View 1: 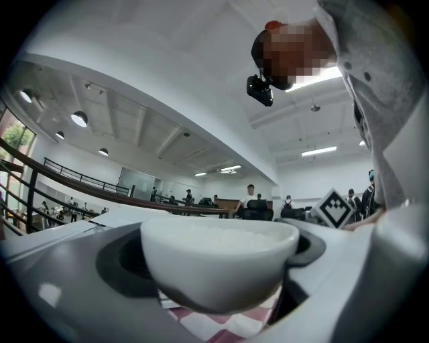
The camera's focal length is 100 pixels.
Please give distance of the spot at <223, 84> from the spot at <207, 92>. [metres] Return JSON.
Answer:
{"result_m": 0.71}
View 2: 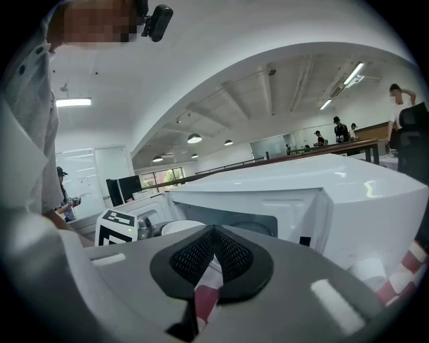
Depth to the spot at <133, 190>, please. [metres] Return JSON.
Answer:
{"result_m": 1.40}
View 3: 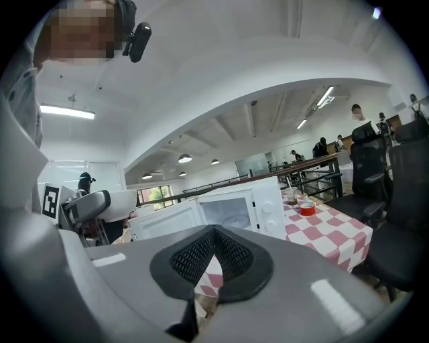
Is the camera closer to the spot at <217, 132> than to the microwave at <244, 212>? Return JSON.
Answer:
{"result": false}
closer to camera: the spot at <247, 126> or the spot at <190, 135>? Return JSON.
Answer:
{"result": "spot at <190, 135>"}
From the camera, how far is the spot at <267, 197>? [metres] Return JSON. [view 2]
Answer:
{"result_m": 0.10}
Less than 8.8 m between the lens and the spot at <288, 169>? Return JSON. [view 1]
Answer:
{"result": true}
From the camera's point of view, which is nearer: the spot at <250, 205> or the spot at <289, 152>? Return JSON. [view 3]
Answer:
{"result": "spot at <250, 205>"}
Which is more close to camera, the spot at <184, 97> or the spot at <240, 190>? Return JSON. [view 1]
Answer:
{"result": "spot at <184, 97>"}
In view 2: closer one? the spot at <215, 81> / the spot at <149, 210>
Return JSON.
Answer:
{"result": "spot at <149, 210>"}
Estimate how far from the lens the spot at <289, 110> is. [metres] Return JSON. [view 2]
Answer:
{"result_m": 4.44}
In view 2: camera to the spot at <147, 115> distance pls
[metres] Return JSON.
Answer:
{"result_m": 1.87}
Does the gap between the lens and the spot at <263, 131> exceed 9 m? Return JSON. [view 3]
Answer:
{"result": false}
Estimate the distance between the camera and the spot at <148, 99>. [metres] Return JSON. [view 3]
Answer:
{"result_m": 2.10}
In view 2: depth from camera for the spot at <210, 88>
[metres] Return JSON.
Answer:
{"result_m": 1.22}
